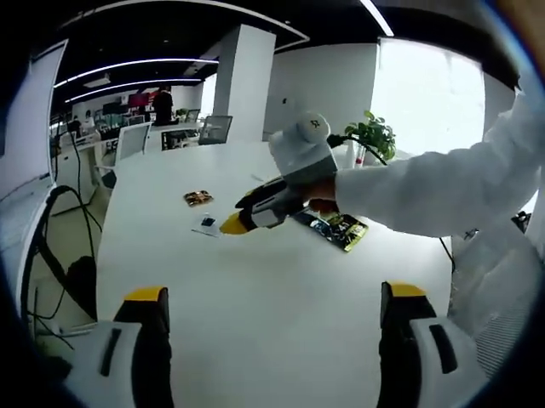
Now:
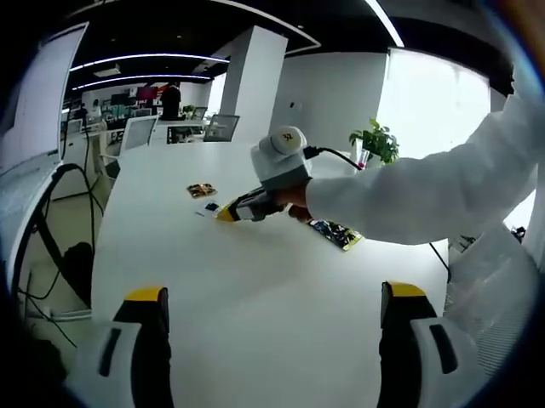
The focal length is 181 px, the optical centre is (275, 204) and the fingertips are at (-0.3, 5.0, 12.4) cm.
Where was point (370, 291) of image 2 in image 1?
[370, 292]
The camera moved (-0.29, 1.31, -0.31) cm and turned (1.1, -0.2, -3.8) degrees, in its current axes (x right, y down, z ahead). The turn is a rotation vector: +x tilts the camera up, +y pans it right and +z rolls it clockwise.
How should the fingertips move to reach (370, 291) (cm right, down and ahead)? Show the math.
Same point in image 1: (370, 292)
Lens distortion: too large to triangulate
Depth by eye: about 22.2 cm
Right of the camera: about 14.2 cm
Down from the camera: about 13.2 cm
From the fingertips = (right, down, depth) - fingertips = (14.2, 13.2, 22.2) - (-0.3, 5.0, 12.4) = (14.5, 8.2, 9.8) cm
Between the fingers? no
